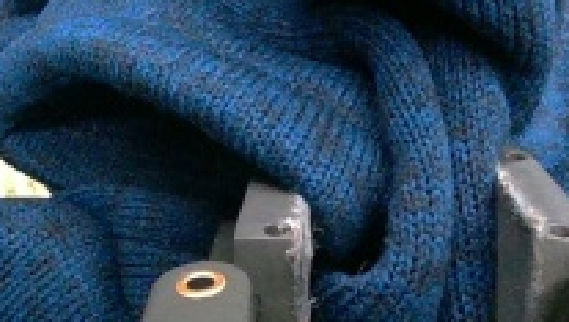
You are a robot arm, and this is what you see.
Straight-line distance, the spot at (x=520, y=59) to the garment near (x=361, y=97)? No need to be exact.
=> Approx. 26 mm.
Work out how far the spot at (x=188, y=290) is from the camera's viewpoint. No need to be exact.
=> Approx. 71 mm.
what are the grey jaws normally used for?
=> Gripping and holding objects
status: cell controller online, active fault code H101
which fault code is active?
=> H101
Range to the spot at (x=259, y=136)? No need to be exact.
=> Approx. 89 mm.
Say how much deeper the garment near (x=361, y=97) sits than the spot at (x=545, y=232). No need to be exact.
=> Approx. 22 mm.
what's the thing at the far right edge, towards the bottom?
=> It's a grey gripper finger with a scuffed edge.
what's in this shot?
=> A close-up of bunched-up blue and dark knitted fabric, with the grey jaws of a gripper in front of it.
